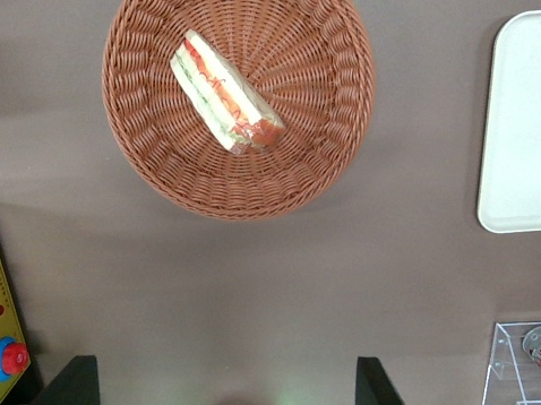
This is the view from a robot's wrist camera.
**If the reddish-brown wicker basket @ (153, 144) were pushed a little toward the left edge of the frame, would it get farther from the centre?**
yes

**Is the right half of the image free of the part of the reddish-brown wicker basket @ (153, 144)?**
yes

